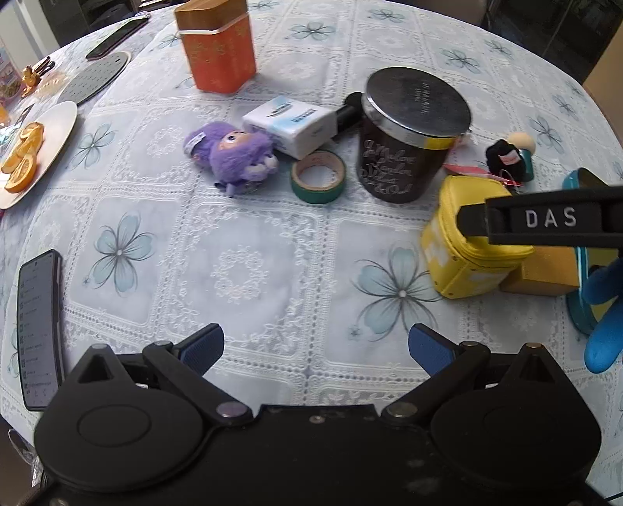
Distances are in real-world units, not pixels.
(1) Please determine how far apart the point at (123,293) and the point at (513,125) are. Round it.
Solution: 50cm
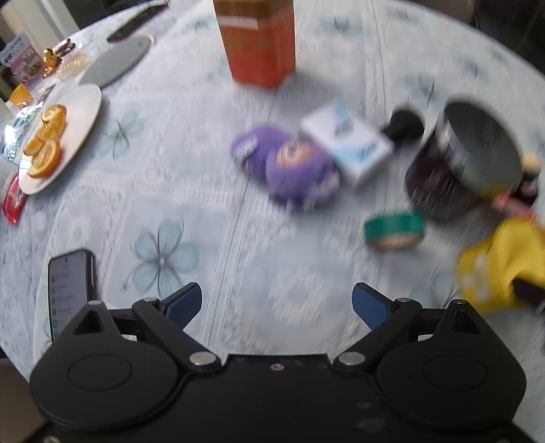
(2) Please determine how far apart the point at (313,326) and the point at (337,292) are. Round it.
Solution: 3cm
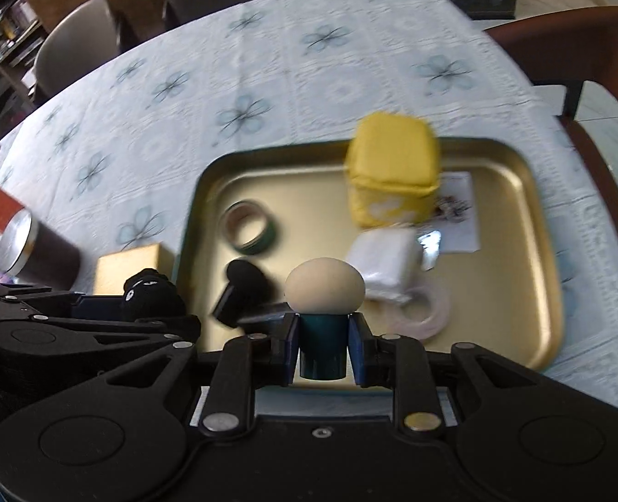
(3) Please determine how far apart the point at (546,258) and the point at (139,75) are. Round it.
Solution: 67cm
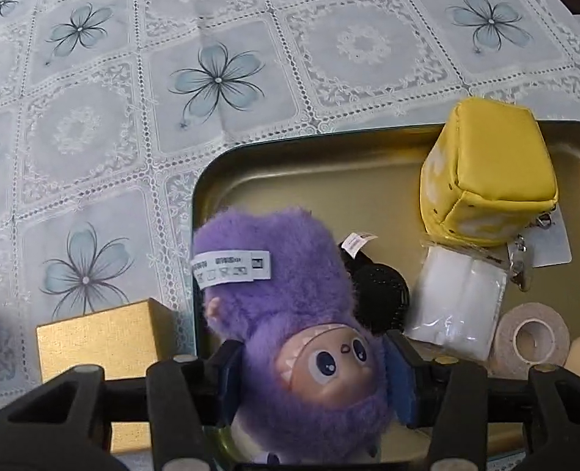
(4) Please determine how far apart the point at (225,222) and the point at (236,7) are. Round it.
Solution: 32cm
